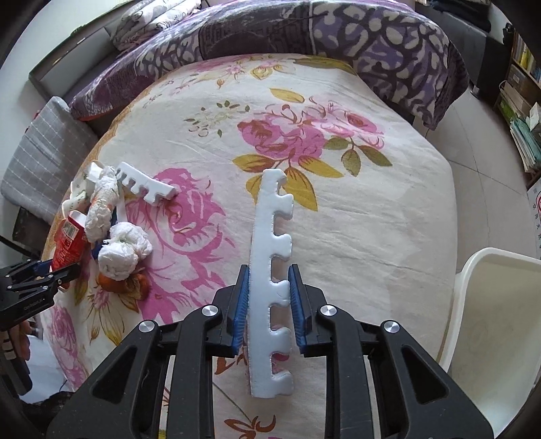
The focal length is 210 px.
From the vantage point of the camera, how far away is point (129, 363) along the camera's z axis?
46mm

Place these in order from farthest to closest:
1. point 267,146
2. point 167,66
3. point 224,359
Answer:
1. point 167,66
2. point 267,146
3. point 224,359

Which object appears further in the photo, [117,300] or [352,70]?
[352,70]

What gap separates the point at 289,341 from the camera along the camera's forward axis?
0.102 m

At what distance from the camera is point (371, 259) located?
128mm

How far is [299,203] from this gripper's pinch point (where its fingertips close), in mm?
60

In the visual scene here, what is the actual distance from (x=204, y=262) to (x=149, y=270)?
0.196 feet

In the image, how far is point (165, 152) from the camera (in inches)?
8.73

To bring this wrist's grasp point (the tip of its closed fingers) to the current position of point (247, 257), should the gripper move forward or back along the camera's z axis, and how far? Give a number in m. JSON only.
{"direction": "forward", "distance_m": 0.019}

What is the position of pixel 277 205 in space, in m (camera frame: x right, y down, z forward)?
(0.005, -0.010, 0.134)

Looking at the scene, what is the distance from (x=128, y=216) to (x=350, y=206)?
0.226 metres

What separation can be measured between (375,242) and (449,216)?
0.249 feet

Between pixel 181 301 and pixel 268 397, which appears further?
pixel 181 301

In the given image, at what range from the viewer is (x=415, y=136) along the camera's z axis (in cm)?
17.7

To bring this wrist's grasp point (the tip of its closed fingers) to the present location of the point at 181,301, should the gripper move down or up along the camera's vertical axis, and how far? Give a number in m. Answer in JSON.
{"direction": "down", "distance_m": 0.027}

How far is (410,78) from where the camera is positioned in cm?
23.9

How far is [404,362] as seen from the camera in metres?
0.045

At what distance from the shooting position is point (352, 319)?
6.9 centimetres

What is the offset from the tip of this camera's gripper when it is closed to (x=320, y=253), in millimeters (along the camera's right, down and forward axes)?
(33, -15, 9)

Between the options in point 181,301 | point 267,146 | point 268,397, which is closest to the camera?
point 268,397

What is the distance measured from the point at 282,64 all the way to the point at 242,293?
0.324 meters

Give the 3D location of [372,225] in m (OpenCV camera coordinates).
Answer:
(0.073, 0.003, 0.137)

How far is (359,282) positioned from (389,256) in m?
0.028

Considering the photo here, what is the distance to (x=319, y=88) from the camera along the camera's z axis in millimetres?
215

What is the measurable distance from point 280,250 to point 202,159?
0.445ft

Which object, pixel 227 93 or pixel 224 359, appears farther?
pixel 227 93

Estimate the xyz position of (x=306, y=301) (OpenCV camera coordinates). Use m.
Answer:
(0.016, 0.035, 0.086)
